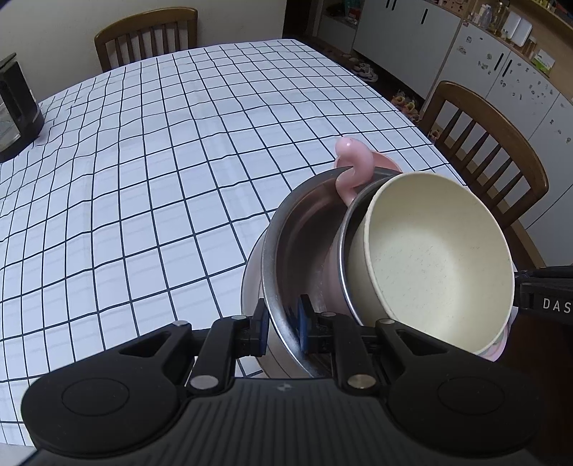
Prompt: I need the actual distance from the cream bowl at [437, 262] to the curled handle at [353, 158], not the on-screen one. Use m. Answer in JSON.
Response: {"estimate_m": 0.092}

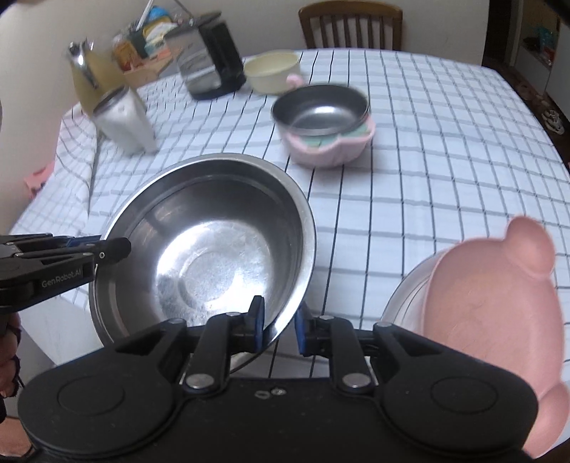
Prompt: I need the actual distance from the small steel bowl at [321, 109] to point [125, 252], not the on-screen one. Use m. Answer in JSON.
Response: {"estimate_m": 0.317}

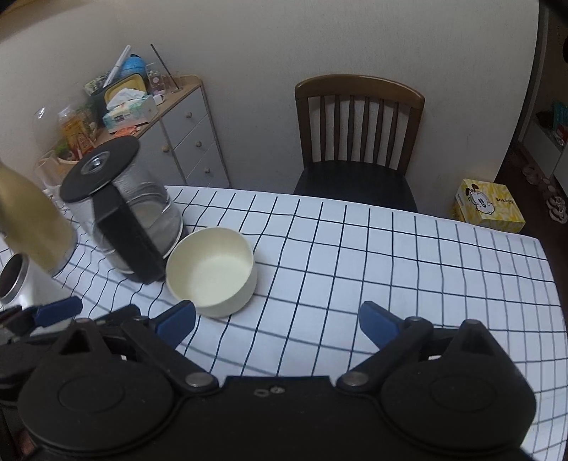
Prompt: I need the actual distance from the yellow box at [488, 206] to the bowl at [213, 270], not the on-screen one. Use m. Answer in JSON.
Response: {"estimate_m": 1.051}

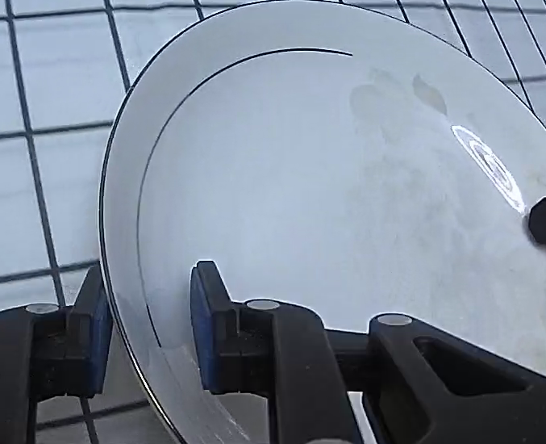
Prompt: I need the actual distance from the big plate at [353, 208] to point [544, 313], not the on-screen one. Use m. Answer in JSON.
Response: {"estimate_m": 0.094}

